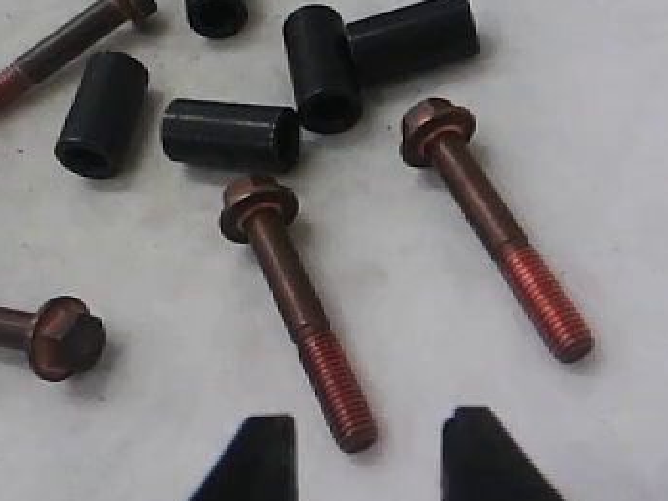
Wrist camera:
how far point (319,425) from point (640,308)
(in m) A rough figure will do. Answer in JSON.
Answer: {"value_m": 0.07}
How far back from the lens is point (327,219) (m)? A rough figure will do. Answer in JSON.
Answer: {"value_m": 0.24}
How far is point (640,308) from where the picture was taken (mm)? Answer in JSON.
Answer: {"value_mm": 205}
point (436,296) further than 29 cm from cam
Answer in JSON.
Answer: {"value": false}
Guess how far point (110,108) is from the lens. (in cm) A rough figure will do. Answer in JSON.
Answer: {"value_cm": 26}
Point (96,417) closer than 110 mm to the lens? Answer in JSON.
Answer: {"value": false}
